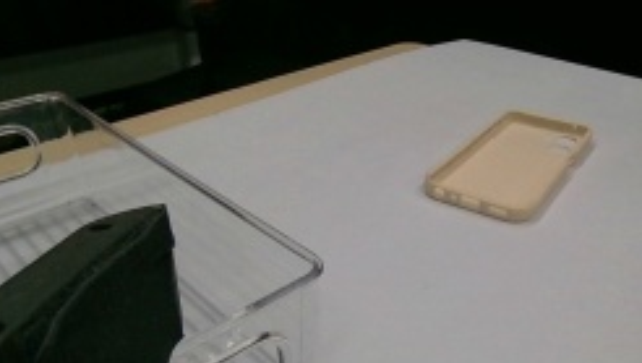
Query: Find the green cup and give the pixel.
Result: This image doesn't seem to have a green cup in it.
Query: Based on this photo, what's the distance between point <27, 139> and the phone case located at <510, 163> (centimetres)? No need to be exact.
Result: Point <27, 139> and the phone case located at <510, 163> sit about 33 centimeters from each other.
